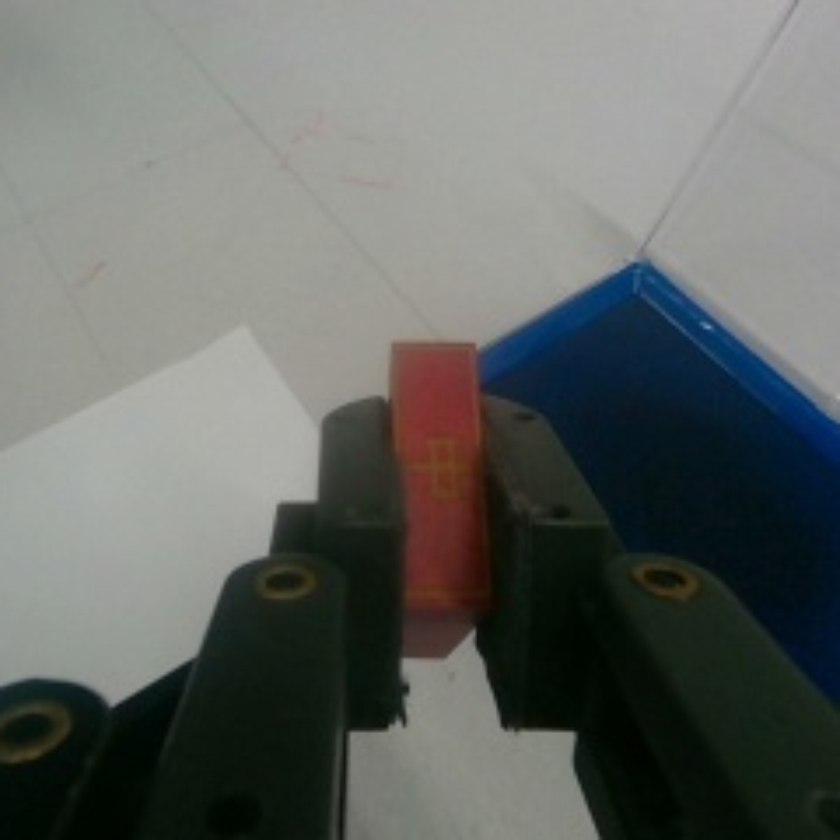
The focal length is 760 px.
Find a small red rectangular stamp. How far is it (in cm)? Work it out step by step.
Pixel: (442, 491)
Opposite edges: (432, 345), (451, 653)
Size in pixels = √((451 − 432)² + (653 − 345)²) = 309 px
True size ≈ 3.9 cm
Depth = focal length × true size ÷ size in pixels = 760 × 3.9 ÷ 309 = 9.6 cm
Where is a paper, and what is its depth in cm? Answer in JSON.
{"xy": [75, 526], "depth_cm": 21.0}
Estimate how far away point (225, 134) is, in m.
0.29
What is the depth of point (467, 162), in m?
0.28
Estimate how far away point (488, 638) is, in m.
0.09
